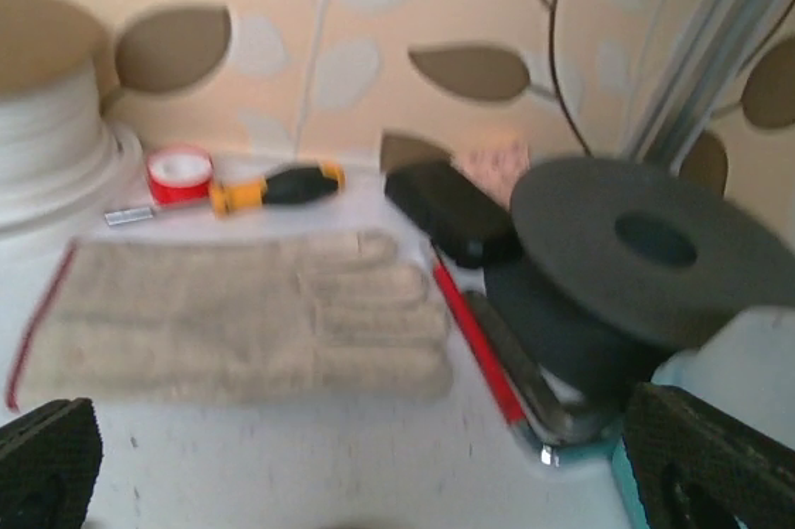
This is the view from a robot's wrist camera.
(1) Give me the depth of the grey disc seen at (654,253).
1. 19 centimeters
2. 77 centimeters
3. 38 centimeters
Solution: 3
(2) Guess the length of the work glove.
1. 43 centimeters
2. 130 centimeters
3. 75 centimeters
4. 25 centimeters
Solution: 4
(3) Between the work glove seen at (258,320) and the grey disc seen at (654,253), what's the distance?
1. 27 centimeters
2. 14 centimeters
Solution: 1
